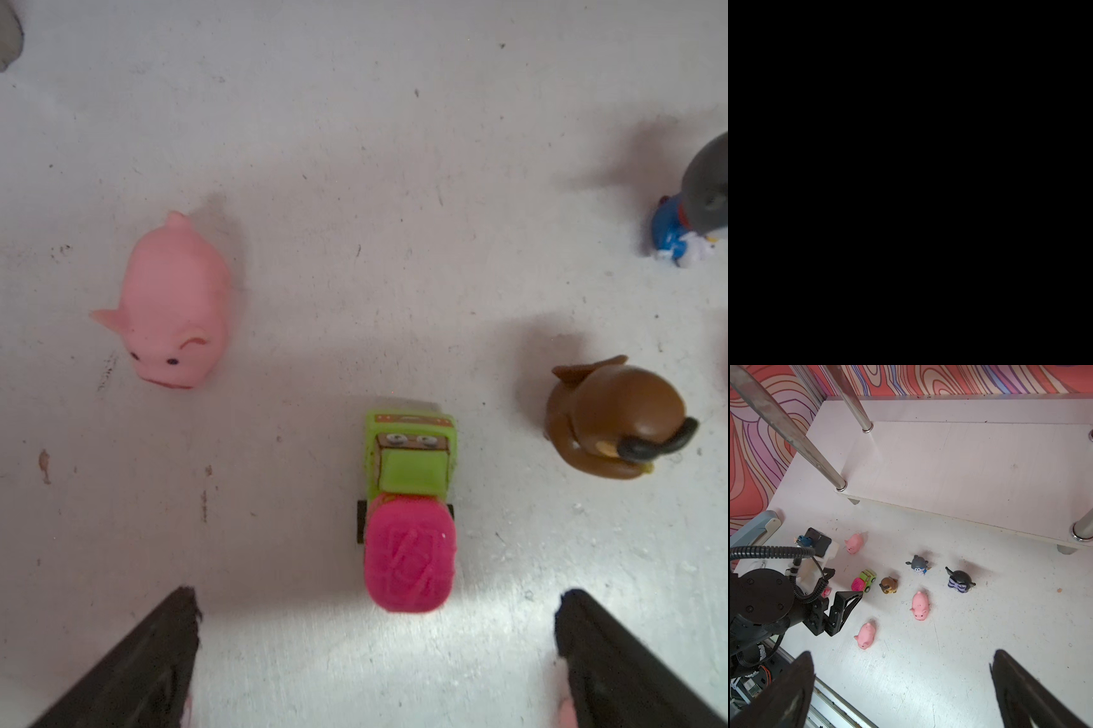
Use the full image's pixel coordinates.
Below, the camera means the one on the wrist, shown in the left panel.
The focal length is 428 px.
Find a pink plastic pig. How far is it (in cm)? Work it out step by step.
Pixel: (175, 307)
Edges: (127, 350), (224, 261)
Apparent size = sqrt((224 - 127)^2 + (350 - 261)^2) = 132 px
Real size: about 3.8 cm
Distance = focal length * real size / apparent size = 428 * 3.8 / 132 = 12.3 cm
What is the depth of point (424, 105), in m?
0.155
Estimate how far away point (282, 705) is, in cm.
14.2
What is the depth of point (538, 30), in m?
0.157
